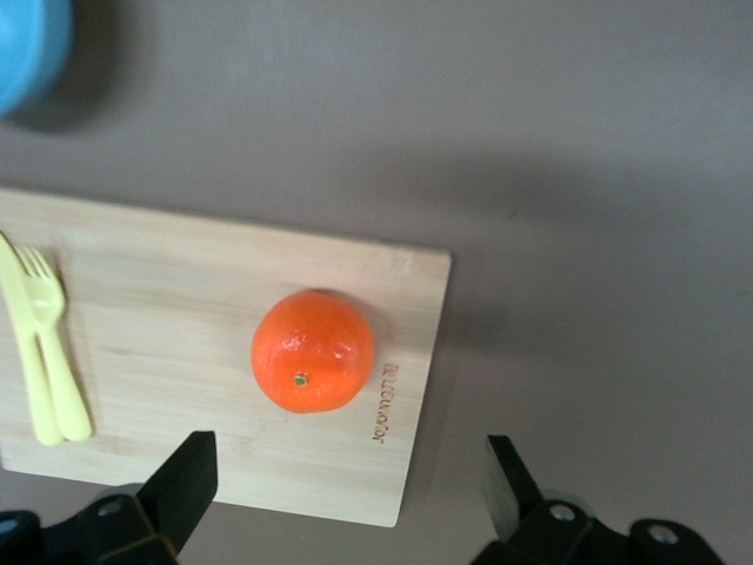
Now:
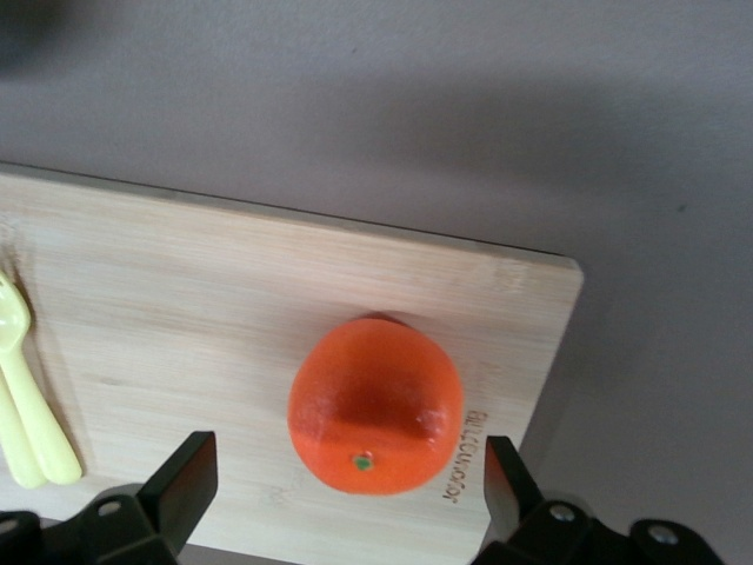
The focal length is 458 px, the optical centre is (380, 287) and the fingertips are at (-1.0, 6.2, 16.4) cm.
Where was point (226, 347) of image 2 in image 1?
[208, 321]
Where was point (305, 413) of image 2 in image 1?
[261, 350]
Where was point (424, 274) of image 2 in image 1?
[344, 261]
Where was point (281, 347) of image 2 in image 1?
[248, 319]
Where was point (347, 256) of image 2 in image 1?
[293, 249]
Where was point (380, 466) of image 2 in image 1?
[312, 383]
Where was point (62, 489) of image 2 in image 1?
[75, 447]
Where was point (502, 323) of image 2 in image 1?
[401, 294]
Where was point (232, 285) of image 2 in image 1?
[213, 273]
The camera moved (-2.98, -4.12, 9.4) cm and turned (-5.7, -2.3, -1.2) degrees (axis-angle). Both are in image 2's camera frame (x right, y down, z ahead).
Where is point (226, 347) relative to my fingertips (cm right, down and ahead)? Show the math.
Same point in image 1: (208, 321)
Lens distortion: small
Without the rotation = (208, 321) rotated by (5.7, 2.3, 1.2) degrees = (229, 272)
Shift in y = 272 - 347 = -75 px
Pixels from centre = 272 - 287 = -15 px
Depth = (focal length · move down - pixels from centre · move ahead) / shift = (458 · (-4.12) - (-15) · 9.4) / (-75) = (-1886.96 - (-141)) / (-75) = -1745.96 / (-75) = 23.3 cm
Right of the camera = (x - centre x) · depth / focal length = (226 - 380) · 23.3 / 458 = -7.8 cm
Down from the camera = (y - centre y) · depth / focal length = (347 - 287) · 23.3 / 458 = 3.1 cm
From the fingertips = (right, down, depth) - fingertips = (-7.8, 3.1, 23.3) - (-1.0, 6.2, 16.4) = (-6.8, -3.1, 6.9) cm
Between the fingers? no
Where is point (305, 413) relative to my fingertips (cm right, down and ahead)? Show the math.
Same point in image 1: (261, 350)
Lens distortion: small
Without the rotation = (261, 350) rotated by (5.7, 2.3, 1.2) degrees = (281, 301)
Shift in y = 301 - 413 = -112 px
Pixels from centre = 301 - 287 = 14 px
Depth = (focal length · move down - pixels from centre · move ahead) / shift = (458 · (-4.12) - 14 · 9.4) / (-112) = (-1886.96 - 131.6) / (-112) = -2018.56 / (-112) = 18.0 cm
Right of the camera = (x - centre x) · depth / focal length = (305 - 380) · 18.0 / 458 = -2.9 cm
Down from the camera = (y - centre y) · depth / focal length = (413 - 287) · 18.0 / 458 = 5.0 cm
From the fingertips = (right, down, depth) - fingertips = (-2.9, 5.0, 18.0) - (-1.0, 6.2, 16.4) = (-1.9, -1.2, 1.6) cm
Between the fingers? no
